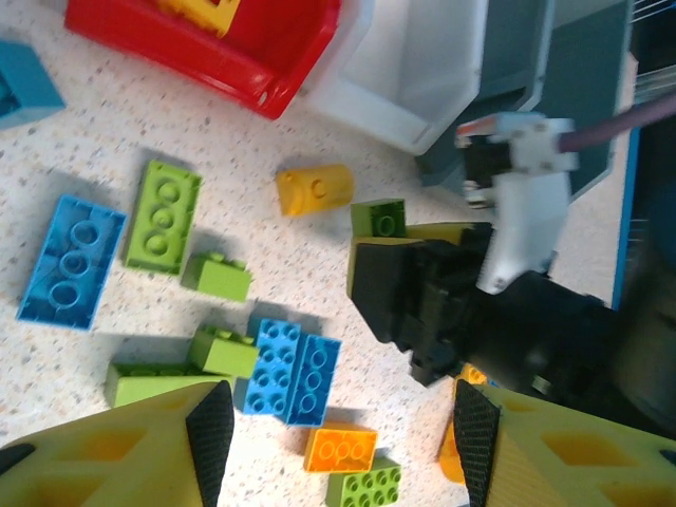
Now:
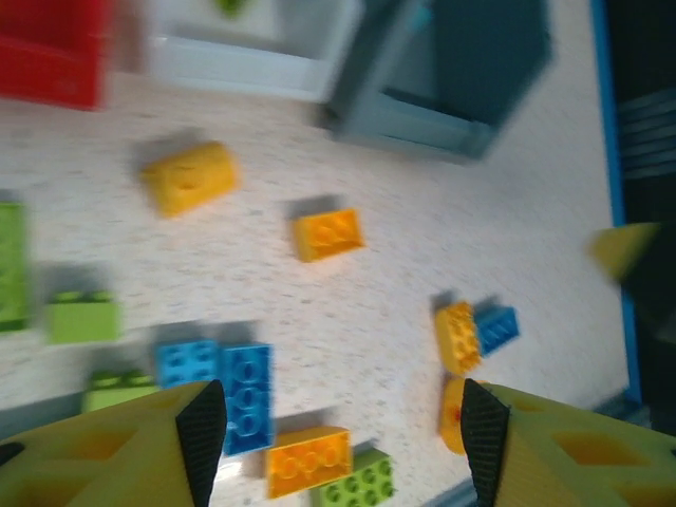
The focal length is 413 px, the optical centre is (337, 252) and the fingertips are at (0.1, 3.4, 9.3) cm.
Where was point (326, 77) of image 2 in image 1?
[429, 137]
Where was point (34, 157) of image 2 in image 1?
[211, 142]
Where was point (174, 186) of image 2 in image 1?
[309, 192]
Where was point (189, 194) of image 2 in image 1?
[316, 202]
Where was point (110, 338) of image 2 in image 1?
[238, 300]
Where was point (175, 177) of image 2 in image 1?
[312, 186]
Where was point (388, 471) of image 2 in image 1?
[396, 478]
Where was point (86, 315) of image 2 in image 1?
[228, 276]
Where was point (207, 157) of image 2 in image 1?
[337, 176]
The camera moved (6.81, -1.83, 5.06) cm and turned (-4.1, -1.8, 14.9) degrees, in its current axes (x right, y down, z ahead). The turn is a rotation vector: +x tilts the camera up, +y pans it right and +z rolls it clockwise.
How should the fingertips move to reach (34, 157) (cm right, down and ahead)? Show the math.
In image 1: (211, 142)
Lens distortion: small
Corrected for the turn = (211, 142) rotated by (4.1, 1.8, -14.9) degrees = (195, 146)
Disparity in x = 195 − 34 = 161 px
Pixels from centre = 195 − 337 = -142 px
Depth = (focal length × move right − pixels from centre × move ahead) / disparity = (413 × 6.81 − (-142) × 5.06) / 161 = (2812.53 − (-718.52)) / 161 = 3531.05 / 161 = 21.9 cm
Right of the camera ≈ -16.4 cm
Down from the camera ≈ -5.1 cm
From the fingertips = (right, down, depth) − fingertips = (-16.4, -5.1, 21.9) − (0.1, 3.4, 9.3) = (-16.5, -8.5, 12.6) cm
Is that point where the fingertips would close? no
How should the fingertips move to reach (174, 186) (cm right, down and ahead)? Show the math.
In image 1: (309, 192)
Lens distortion: small
Corrected for the turn = (309, 192) rotated by (4.1, 1.8, -14.9) degrees = (303, 170)
Disparity in x = 303 − 174 = 129 px
Pixels from centre = 303 − 337 = -34 px
Depth = (focal length × move right − pixels from centre × move ahead) / disparity = (413 × 6.81 − (-34) × 5.06) / 129 = (2812.53 − (-172.04)) / 129 = 2984.57 / 129 = 23.1 cm
Right of the camera = (x − centre x) × depth / focal length = (174 − 337) × 23.1 / 413 = -9.1 cm
Down from the camera = (y − centre y) × depth / focal length = (186 − 252) × 23.1 / 413 = -3.7 cm
From the fingertips = (right, down, depth) − fingertips = (-9.1, -3.7, 23.1) − (0.1, 3.4, 9.3) = (-9.2, -7.1, 13.8) cm
Is that point where the fingertips would close? no
